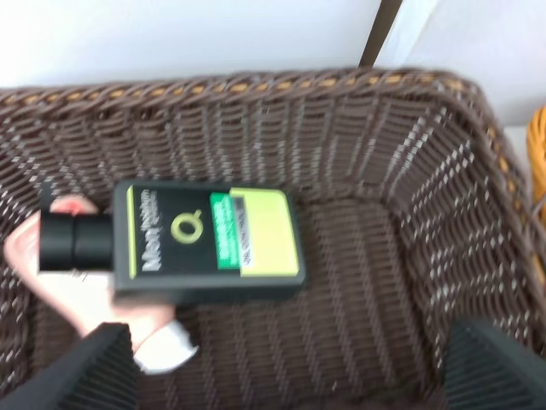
Sweeping a sheet leftward across the whole view, which ends up covered last: the dark green pump bottle @ (206, 243) or the pink tube @ (64, 282)?
A. the dark green pump bottle B. the pink tube
B
For someone standing opposite the camera and facing it, is the pink tube @ (64, 282) to their right or left of the dark green pump bottle @ (206, 243)?
A. left B. right
B
